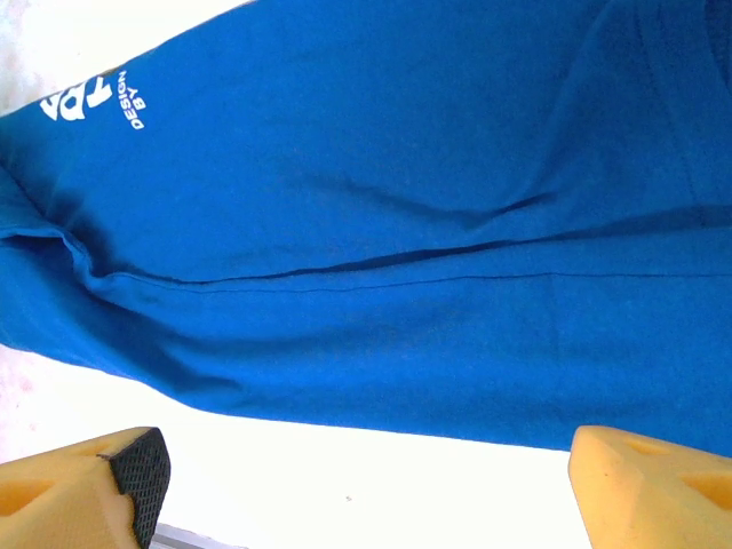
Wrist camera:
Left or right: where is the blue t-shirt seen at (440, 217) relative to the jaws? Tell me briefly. Right!
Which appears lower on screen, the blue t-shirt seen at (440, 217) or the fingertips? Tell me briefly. The fingertips are lower in the frame.
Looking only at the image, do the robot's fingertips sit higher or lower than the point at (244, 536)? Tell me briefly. In the image, the robot's fingertips appear higher than the point at (244, 536).
